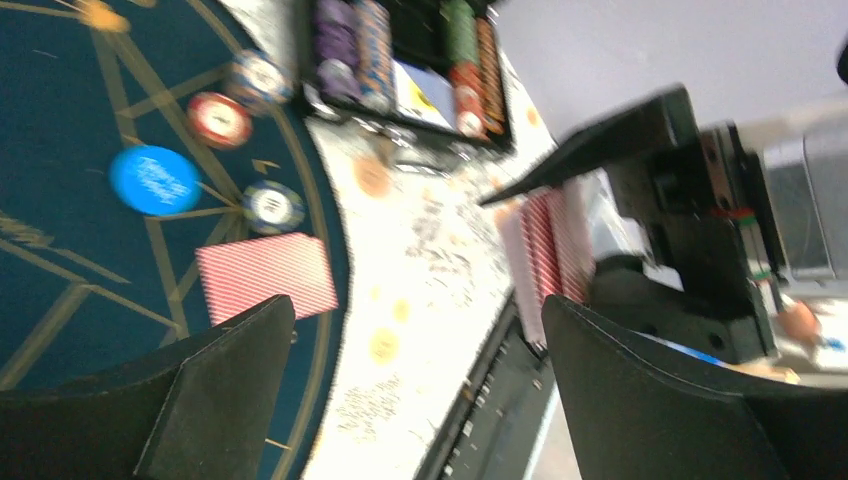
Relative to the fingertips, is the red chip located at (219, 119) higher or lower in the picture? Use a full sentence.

The red chip located at (219, 119) is higher in the picture.

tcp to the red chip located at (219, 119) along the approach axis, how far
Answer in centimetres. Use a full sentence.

The remaining forward travel before the fingers are even with the red chip located at (219, 119) is 20.4 centimetres.

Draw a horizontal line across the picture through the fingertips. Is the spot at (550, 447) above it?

No.

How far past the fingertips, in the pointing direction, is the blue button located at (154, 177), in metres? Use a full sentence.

The gripper's remaining advance to be level with the blue button located at (154, 177) is 0.147 metres.

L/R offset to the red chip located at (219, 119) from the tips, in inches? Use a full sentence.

Lining my fingers up with the red chip located at (219, 119) takes a sideways move of 6.2 inches to the left.

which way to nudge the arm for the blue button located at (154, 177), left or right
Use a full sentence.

With the gripper as reference, the blue button located at (154, 177) sits to the left.

